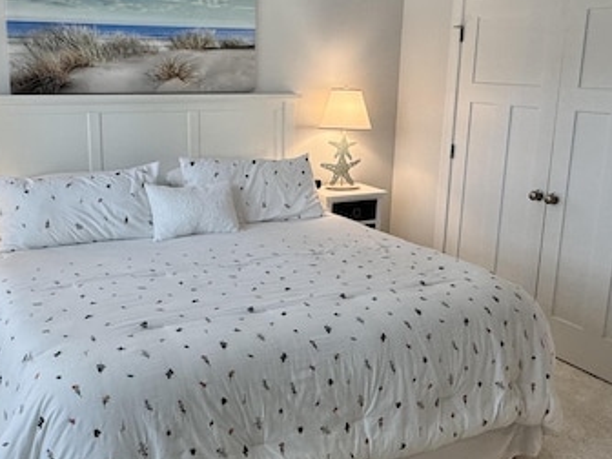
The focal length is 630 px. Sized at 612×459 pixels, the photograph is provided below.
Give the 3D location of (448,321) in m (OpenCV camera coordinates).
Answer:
(0.50, 0.32, 2.30)

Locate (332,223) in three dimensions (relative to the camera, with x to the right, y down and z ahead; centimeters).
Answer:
(14, -4, 355)

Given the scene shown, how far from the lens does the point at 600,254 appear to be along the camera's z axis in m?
3.37

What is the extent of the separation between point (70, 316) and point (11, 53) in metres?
1.84

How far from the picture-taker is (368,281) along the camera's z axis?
2.53 metres

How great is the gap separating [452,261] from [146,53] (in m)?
2.10

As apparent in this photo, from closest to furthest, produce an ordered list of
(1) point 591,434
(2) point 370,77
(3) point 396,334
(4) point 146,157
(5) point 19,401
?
(5) point 19,401 → (3) point 396,334 → (1) point 591,434 → (4) point 146,157 → (2) point 370,77

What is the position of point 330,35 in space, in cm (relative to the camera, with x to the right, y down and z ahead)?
(16, -130, 419)

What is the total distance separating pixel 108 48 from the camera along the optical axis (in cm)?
347

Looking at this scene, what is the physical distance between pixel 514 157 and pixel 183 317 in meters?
2.40

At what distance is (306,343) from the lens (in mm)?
2049

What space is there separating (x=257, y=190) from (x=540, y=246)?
162 centimetres

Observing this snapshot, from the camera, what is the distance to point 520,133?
3698 millimetres

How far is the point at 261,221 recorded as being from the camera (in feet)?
11.6

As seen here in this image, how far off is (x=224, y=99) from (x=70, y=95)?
3.00 feet

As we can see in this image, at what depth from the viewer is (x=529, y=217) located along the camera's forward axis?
3.71 meters

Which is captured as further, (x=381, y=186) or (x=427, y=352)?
(x=381, y=186)

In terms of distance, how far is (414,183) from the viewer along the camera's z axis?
14.8ft

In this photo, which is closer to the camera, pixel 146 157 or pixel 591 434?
pixel 591 434

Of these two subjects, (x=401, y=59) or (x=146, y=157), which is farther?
(x=401, y=59)

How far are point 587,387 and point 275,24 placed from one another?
107 inches

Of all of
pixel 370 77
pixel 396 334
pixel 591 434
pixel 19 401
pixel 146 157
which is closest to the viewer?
pixel 19 401

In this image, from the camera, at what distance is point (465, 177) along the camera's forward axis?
409 cm
